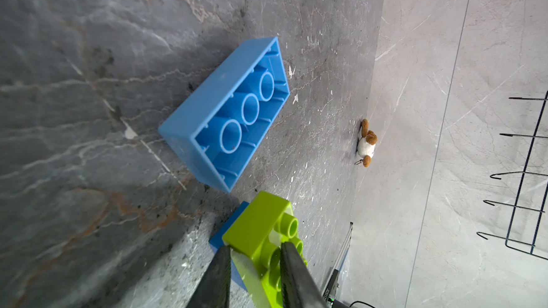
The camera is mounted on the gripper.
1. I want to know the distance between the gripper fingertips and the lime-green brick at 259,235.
9 mm
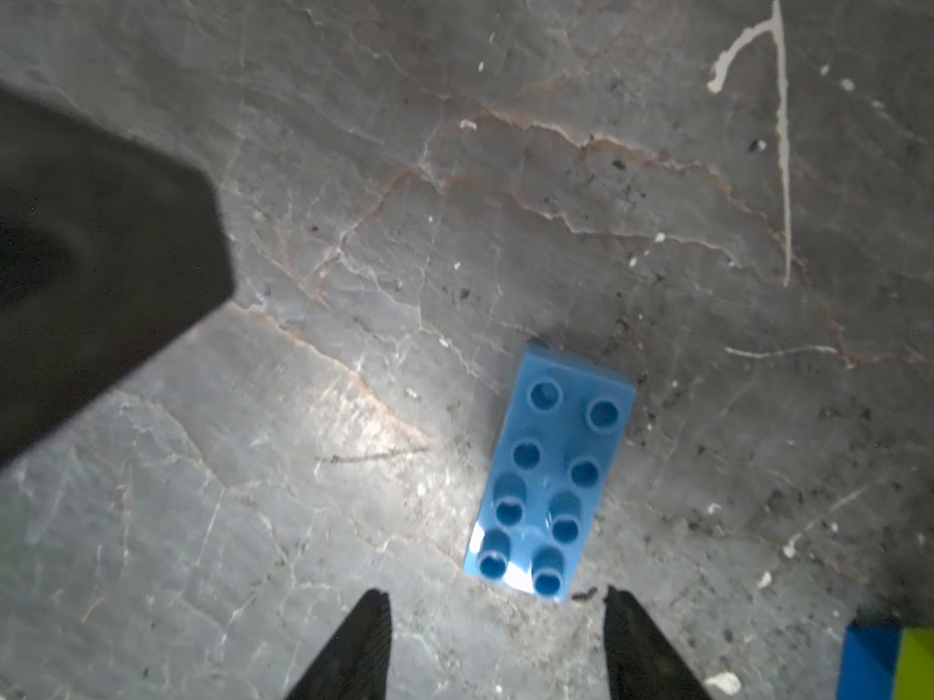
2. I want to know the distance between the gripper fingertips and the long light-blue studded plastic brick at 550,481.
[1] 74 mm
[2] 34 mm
[2] 34 mm
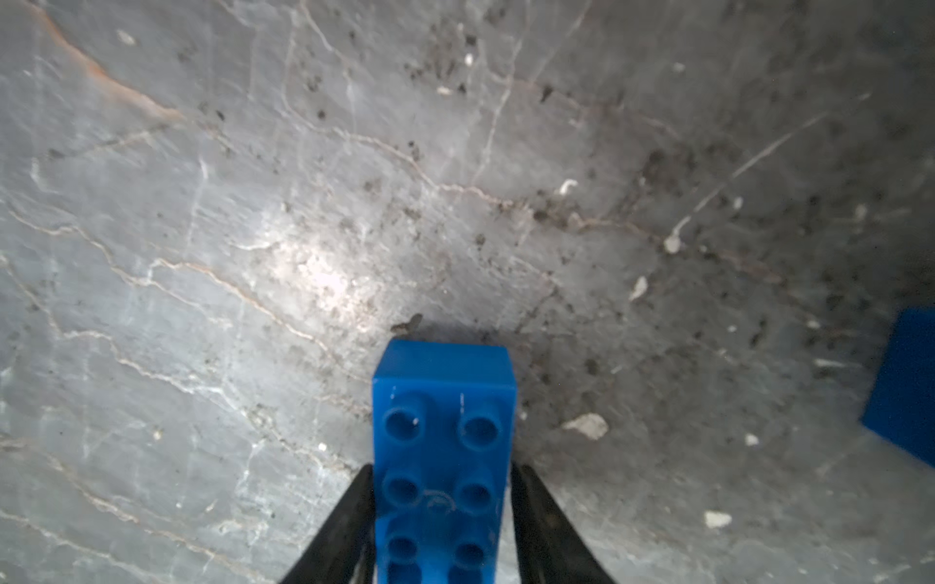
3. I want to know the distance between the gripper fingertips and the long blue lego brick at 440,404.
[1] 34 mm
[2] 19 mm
[1] 34 mm
